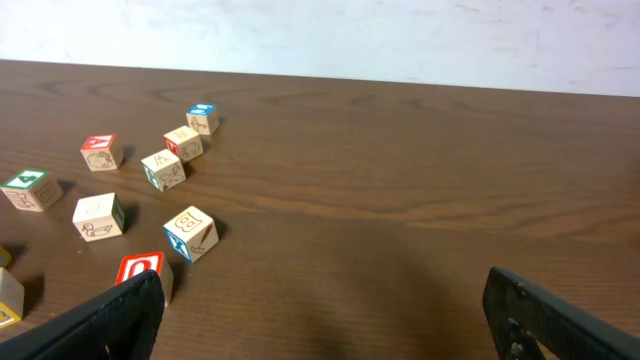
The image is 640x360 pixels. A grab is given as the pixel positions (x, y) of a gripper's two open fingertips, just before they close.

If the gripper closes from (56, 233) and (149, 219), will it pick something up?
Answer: Yes

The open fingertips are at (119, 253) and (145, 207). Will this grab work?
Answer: No

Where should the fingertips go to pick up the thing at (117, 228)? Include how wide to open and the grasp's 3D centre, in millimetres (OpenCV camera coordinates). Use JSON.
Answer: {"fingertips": [[72, 230], [135, 217]], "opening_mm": 53, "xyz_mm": [-197, 42, 299]}

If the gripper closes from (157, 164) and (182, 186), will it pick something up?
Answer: Yes

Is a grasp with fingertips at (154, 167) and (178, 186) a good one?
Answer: Yes

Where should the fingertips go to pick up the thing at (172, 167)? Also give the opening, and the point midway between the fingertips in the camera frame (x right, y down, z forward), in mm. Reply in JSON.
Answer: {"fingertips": [[140, 172], [189, 184]], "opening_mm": 64, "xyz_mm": [-165, 0, 350]}

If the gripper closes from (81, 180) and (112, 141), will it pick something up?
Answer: Yes

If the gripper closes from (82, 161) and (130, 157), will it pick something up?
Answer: Yes

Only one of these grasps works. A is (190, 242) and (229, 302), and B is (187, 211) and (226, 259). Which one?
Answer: B

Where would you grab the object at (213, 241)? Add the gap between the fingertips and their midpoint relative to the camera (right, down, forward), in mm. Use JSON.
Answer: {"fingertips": [[158, 231], [218, 263]], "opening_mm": 70, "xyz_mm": [-113, 59, 281]}

